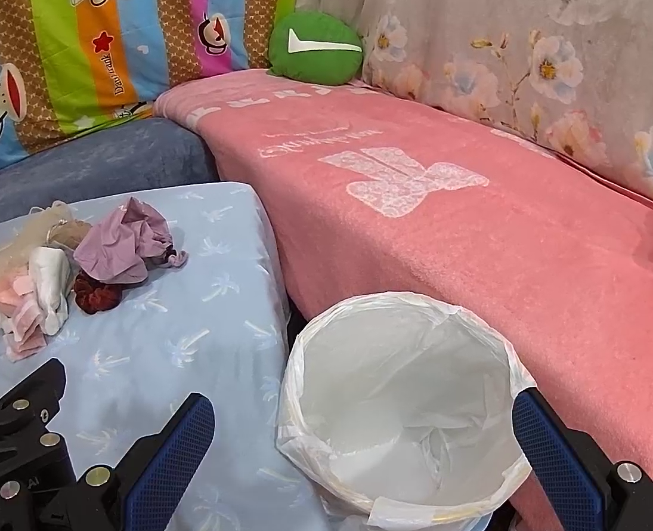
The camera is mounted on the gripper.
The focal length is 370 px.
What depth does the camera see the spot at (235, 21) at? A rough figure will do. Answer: 106 cm
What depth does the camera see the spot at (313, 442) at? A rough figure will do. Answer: 26 cm
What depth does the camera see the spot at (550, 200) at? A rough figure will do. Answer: 59 cm
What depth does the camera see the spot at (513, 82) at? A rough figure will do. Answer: 81 cm
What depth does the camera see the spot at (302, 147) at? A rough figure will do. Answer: 68 cm
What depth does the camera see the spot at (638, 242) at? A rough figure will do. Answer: 49 cm
